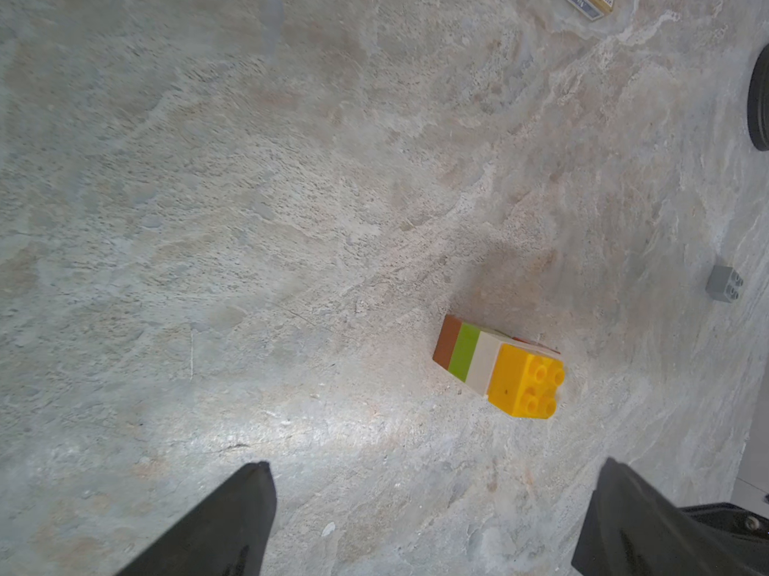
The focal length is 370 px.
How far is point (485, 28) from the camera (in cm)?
22.7
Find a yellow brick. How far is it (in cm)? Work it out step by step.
Location: (526, 375)
Edges: (492, 374), (554, 392)
Size in pixels = √((554 − 492)² + (392 − 374)²) = 65 px
Actual size ≈ 3.3 cm
Distance from the camera = focal length × actual size ÷ size in pixels = 370 × 3.3 ÷ 65 = 18.8 cm
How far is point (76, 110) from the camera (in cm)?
14.2
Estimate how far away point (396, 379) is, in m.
0.235
